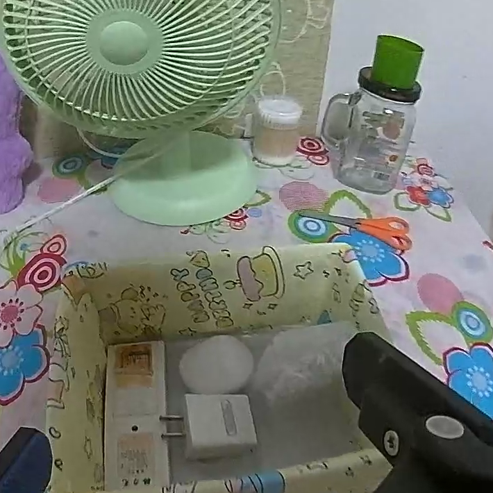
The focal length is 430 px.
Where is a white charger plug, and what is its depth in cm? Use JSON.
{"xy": [221, 425], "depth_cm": 27.0}
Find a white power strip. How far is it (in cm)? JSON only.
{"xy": [135, 415], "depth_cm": 27.9}
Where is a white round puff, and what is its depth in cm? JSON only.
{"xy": [217, 364], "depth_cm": 30.7}
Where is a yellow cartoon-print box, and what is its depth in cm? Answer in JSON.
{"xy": [221, 491], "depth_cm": 18.4}
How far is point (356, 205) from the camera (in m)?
0.466
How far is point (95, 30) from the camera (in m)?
0.234
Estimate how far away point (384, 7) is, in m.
0.419
